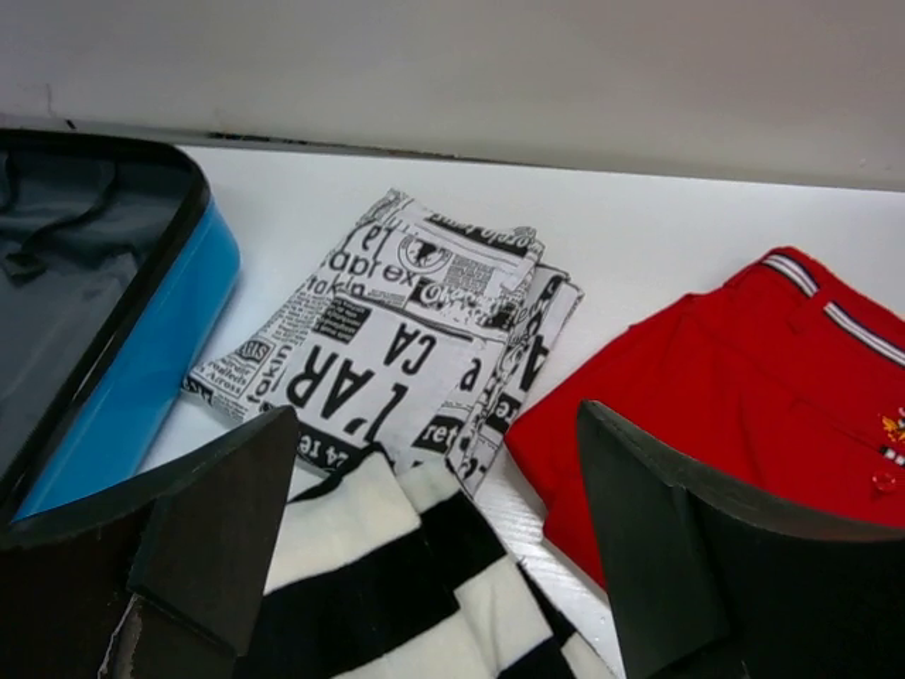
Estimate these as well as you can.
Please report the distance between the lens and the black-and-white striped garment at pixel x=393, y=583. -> Its depth is about 339 mm.
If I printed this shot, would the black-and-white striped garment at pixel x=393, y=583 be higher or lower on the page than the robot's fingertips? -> The black-and-white striped garment at pixel x=393, y=583 is lower in the shot.
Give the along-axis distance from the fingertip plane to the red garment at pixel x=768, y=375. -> Still 152 mm.
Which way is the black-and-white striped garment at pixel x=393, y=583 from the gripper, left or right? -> Left, no doubt.
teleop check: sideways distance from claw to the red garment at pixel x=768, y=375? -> Approximately 227 mm right.
